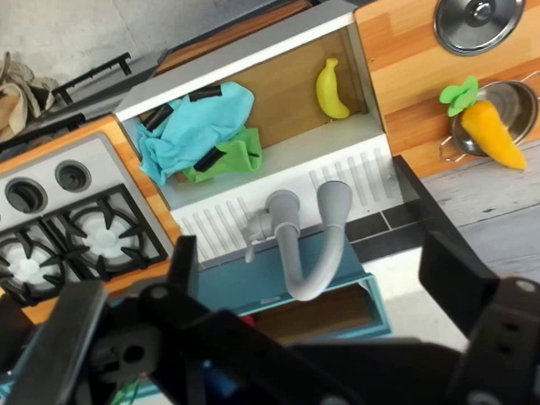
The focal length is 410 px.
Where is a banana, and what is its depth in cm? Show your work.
Pixel: (328, 93)
Edge pixels: (324, 63), (337, 119)
Size in the image = sqrt((337 - 324)^2 + (119 - 63)^2) = 57 px
Physical size: about 8.2 cm
Depth = focal length * physical size / size in the image = 410 * 8.2 / 57 = 59.0 cm
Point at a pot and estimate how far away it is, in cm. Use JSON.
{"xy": [508, 100], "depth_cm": 50.1}
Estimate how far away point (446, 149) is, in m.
0.550
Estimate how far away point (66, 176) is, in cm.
57.2
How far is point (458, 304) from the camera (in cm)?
13.5
